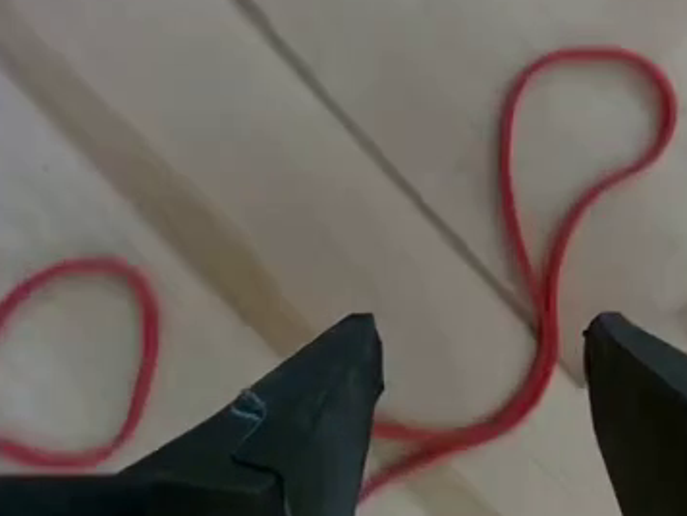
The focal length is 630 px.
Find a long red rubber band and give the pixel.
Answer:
(562, 223)

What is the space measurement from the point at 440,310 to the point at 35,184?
0.088 m

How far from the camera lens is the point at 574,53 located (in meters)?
0.122

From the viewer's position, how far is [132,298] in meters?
0.140

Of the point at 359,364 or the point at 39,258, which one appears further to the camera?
the point at 39,258

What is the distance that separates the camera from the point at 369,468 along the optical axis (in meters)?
0.141

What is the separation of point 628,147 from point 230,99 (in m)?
0.083

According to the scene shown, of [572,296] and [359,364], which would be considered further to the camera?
[572,296]

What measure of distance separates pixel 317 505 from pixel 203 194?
81 mm

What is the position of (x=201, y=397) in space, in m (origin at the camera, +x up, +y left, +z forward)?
(-0.030, 0.030, 0.142)

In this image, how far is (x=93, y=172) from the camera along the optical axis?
0.137 metres

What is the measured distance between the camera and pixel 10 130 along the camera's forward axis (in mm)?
137

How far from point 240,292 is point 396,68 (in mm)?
57

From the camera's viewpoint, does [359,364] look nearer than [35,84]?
Yes

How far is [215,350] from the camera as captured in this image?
140 mm

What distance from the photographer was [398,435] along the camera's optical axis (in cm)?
13.9

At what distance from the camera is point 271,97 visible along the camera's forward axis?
0.428 feet

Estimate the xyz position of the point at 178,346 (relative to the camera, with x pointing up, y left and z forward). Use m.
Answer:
(-0.019, 0.035, 0.141)
